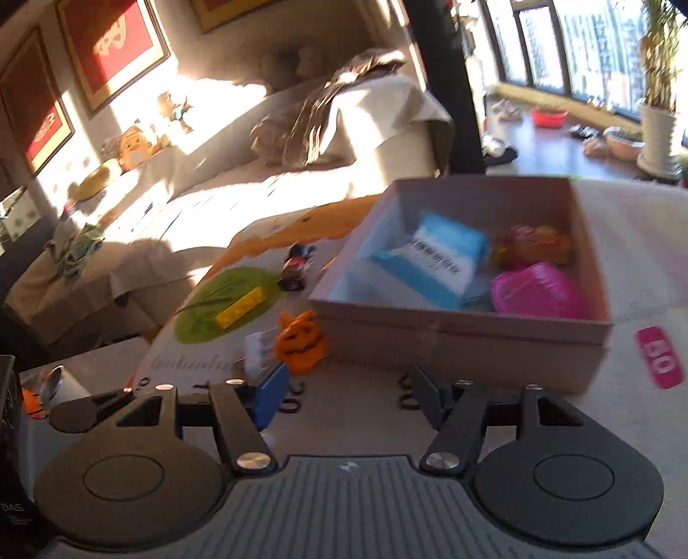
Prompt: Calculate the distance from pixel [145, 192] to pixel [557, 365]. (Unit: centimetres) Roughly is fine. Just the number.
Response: 193

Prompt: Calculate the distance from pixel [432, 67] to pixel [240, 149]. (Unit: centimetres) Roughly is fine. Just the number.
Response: 96

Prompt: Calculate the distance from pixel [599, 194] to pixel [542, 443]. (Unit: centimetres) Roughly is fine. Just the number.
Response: 41

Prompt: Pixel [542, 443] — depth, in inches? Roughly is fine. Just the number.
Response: 2

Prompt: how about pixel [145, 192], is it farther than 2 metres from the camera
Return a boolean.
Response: False

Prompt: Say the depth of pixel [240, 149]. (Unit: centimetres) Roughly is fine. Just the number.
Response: 139

